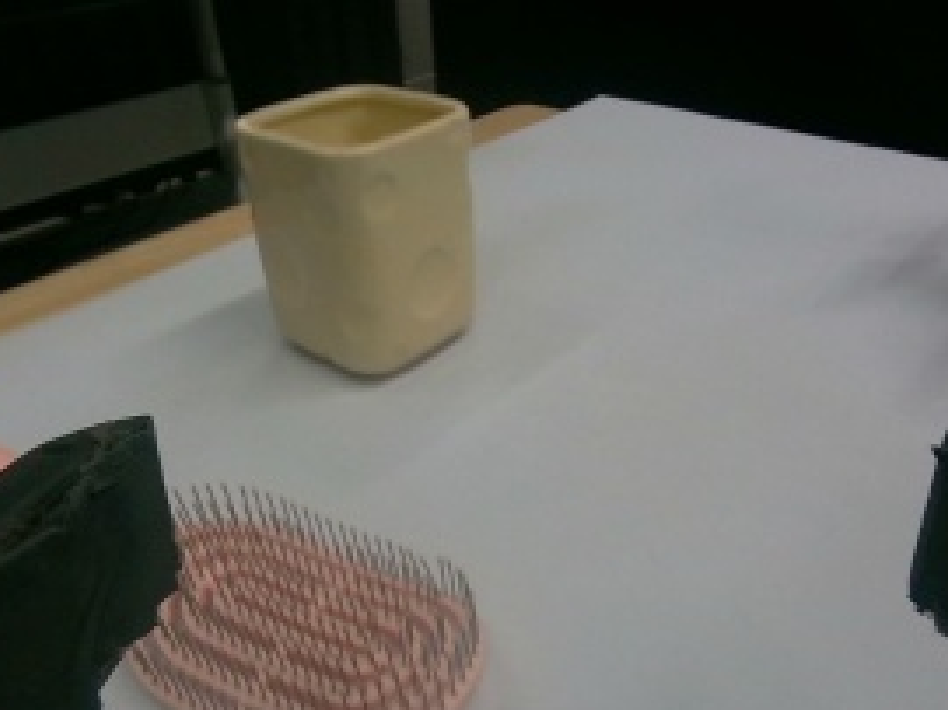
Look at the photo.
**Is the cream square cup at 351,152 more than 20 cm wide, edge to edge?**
nope

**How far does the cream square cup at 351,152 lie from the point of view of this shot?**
Its depth is about 29 cm.

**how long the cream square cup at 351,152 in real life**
around 14 cm

